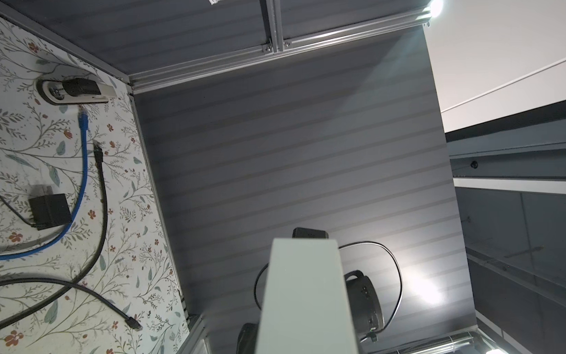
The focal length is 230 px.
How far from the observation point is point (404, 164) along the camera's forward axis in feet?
2.41

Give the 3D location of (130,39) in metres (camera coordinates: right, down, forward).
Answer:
(-0.363, -0.307, 0.602)

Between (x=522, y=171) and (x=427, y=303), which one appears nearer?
(x=427, y=303)

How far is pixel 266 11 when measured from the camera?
594 millimetres

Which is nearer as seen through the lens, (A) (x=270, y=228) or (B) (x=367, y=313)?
(B) (x=367, y=313)

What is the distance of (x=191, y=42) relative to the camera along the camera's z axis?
65.8cm

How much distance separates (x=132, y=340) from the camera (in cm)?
50.4

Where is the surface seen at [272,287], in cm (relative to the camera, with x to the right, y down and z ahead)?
(-0.3, 3.2, 7.2)

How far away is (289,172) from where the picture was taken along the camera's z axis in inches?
29.90

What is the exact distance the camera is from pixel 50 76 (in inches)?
19.02

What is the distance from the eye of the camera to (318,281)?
7.3 centimetres

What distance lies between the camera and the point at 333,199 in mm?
751

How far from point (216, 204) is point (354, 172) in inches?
18.27

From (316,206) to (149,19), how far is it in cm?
61.7

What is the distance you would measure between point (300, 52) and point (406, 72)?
35.1 cm

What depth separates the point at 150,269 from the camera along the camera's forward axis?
0.61m

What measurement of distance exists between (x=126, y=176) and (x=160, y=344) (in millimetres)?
395

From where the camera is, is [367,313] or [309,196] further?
[309,196]

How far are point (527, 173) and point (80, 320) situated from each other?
315.2 centimetres

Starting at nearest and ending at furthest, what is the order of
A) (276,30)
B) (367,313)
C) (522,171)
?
1. (367,313)
2. (276,30)
3. (522,171)

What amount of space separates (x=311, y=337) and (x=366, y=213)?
2.432 ft

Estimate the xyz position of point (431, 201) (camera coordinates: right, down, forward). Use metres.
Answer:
(0.497, 0.078, 0.729)

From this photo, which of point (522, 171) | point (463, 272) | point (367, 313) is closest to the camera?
point (367, 313)
